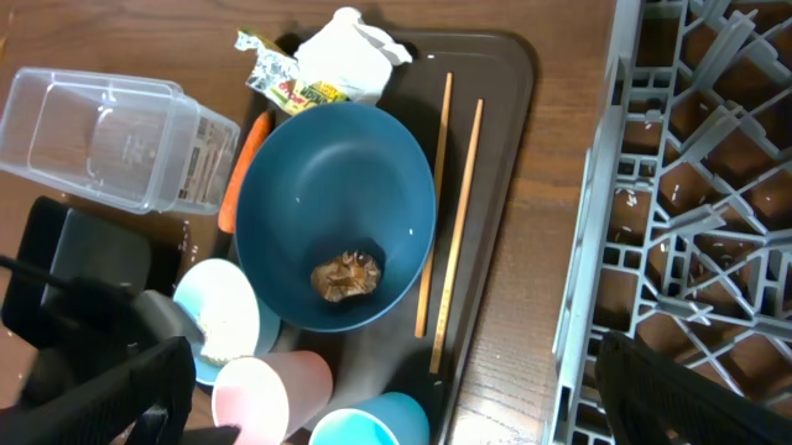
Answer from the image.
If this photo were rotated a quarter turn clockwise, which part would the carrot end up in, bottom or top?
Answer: Top.
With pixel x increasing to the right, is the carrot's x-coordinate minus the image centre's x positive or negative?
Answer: Negative.
